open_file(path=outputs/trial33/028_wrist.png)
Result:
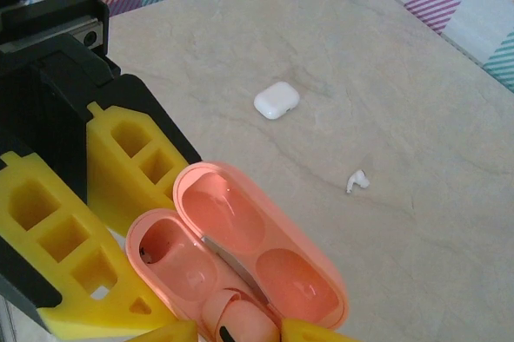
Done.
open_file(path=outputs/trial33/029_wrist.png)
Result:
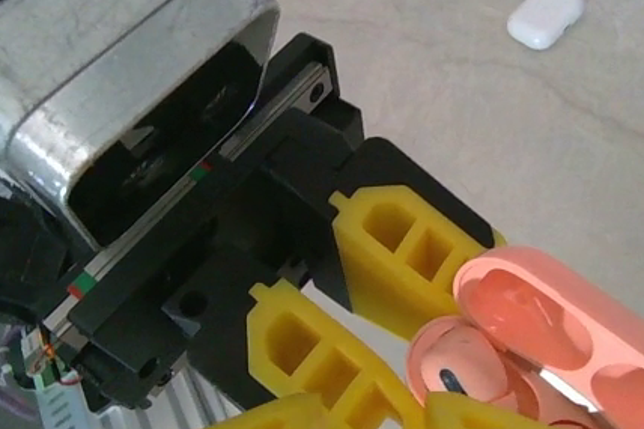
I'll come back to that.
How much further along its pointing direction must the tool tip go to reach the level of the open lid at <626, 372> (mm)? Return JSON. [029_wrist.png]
{"estimate_mm": 17}
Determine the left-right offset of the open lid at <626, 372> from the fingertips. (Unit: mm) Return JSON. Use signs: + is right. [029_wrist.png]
{"right_mm": 48}
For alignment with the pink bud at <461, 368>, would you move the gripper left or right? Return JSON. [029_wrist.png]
{"estimate": "right"}
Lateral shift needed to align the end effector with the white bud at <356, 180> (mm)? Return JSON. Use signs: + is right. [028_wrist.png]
{"right_mm": 146}
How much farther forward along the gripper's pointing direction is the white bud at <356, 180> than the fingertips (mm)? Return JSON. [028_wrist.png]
{"estimate_mm": 316}
